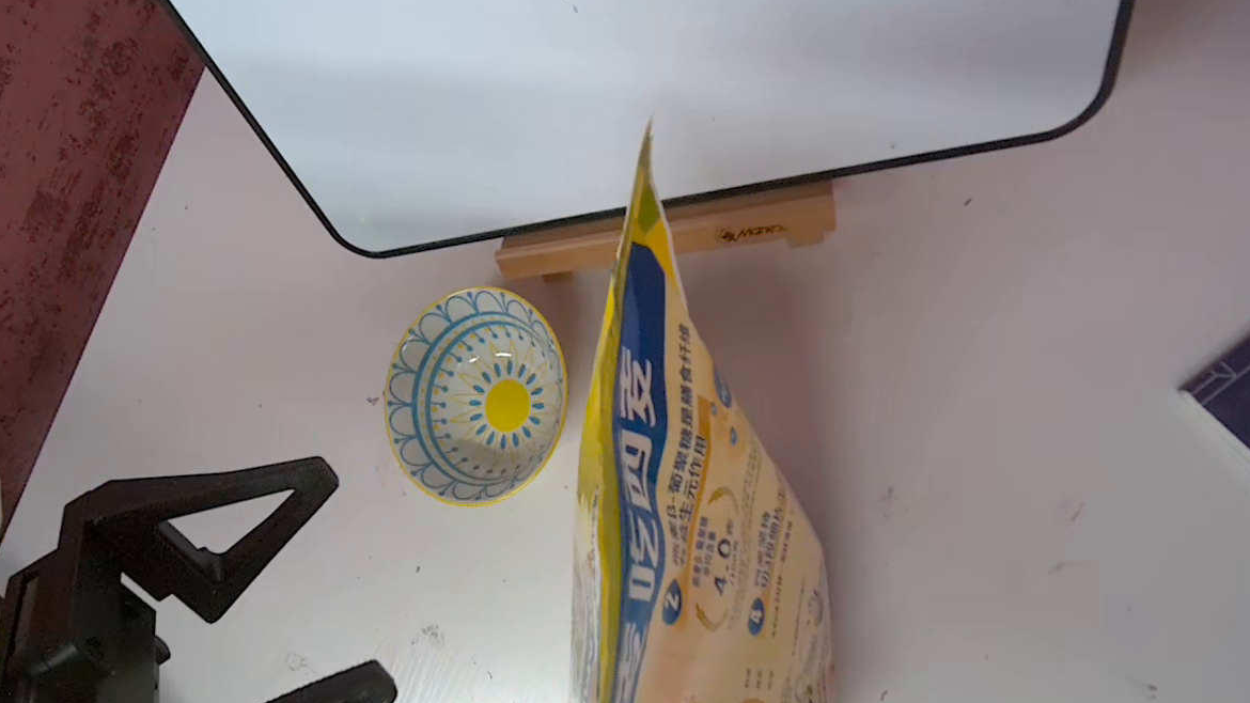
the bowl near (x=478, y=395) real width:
0.112m.
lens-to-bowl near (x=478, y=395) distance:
0.471m.
